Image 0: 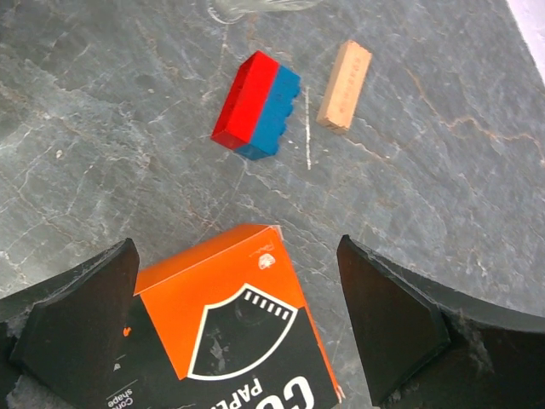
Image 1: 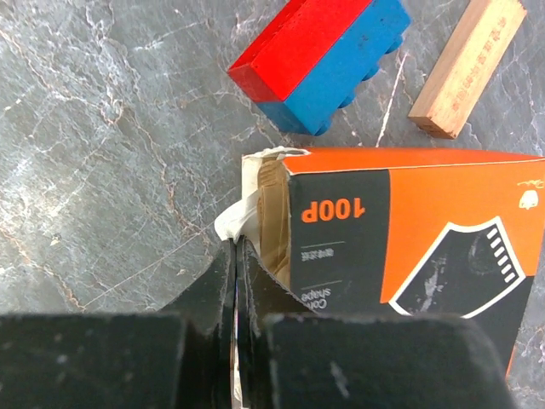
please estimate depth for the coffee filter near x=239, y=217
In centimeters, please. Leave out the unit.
14.7

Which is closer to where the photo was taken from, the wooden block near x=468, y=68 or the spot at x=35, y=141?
spot at x=35, y=141

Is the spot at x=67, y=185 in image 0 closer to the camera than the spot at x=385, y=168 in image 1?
no

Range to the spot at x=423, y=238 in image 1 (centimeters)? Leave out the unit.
15.1

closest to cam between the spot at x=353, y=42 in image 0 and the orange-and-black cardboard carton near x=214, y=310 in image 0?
orange-and-black cardboard carton near x=214, y=310 in image 0

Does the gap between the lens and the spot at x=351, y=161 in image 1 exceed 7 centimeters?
yes

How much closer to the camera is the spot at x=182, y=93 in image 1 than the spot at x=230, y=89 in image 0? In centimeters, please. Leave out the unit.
12.1

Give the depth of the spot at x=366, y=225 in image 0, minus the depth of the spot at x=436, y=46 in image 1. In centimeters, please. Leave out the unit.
13.4

